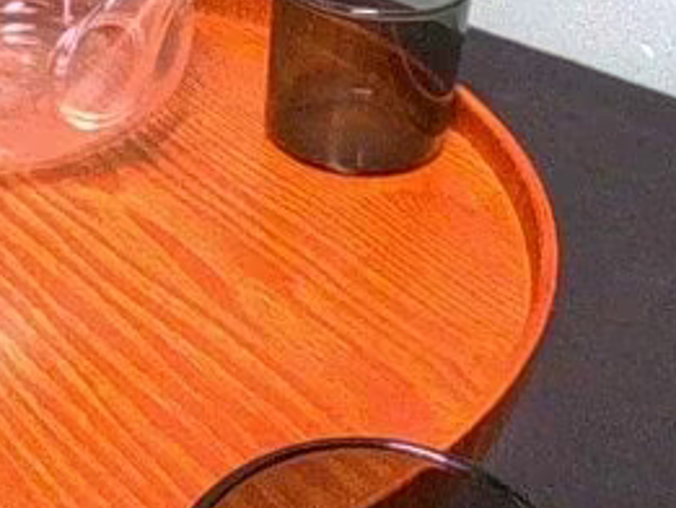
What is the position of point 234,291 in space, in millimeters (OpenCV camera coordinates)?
(-30, 11, 294)

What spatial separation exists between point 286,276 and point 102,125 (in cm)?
7.4

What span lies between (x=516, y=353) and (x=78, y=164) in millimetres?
166

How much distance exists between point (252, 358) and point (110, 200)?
8.7 centimetres

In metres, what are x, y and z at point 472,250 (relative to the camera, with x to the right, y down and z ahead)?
(0.042, -0.001, 0.323)

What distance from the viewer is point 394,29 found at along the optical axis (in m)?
0.323

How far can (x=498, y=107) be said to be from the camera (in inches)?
16.46

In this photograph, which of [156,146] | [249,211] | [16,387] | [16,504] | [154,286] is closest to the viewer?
[16,504]

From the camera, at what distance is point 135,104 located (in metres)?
0.320

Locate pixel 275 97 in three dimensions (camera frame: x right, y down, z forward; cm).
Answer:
(-2.2, -5.4, 35.8)

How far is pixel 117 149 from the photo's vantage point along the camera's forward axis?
353 millimetres

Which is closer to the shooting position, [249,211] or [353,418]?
[353,418]

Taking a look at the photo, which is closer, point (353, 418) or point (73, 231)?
point (353, 418)

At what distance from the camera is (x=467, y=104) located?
377 mm

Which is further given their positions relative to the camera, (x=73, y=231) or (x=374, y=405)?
(x=73, y=231)

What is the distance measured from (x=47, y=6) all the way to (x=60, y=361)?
10.5 cm

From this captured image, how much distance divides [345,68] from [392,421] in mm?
129

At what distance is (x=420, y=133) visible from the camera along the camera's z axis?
35.1cm

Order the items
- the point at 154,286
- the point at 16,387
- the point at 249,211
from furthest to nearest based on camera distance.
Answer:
1. the point at 249,211
2. the point at 154,286
3. the point at 16,387

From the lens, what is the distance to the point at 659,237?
13.68 inches

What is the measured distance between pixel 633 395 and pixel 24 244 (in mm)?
180

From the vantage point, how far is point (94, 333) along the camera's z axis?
0.272 meters

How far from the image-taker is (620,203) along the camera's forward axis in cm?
36.3
